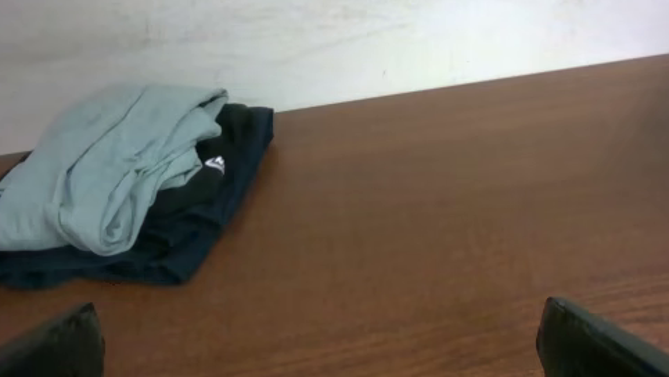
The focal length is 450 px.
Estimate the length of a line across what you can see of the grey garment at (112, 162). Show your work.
Real size ≈ 21.5 cm
Opposite edges: (32, 250), (182, 86)
Size in the image = √((182 − 32)² + (250 − 86)²) = 222 px
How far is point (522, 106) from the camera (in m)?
0.553
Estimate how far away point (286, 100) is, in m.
0.620
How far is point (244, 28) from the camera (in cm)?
57.0
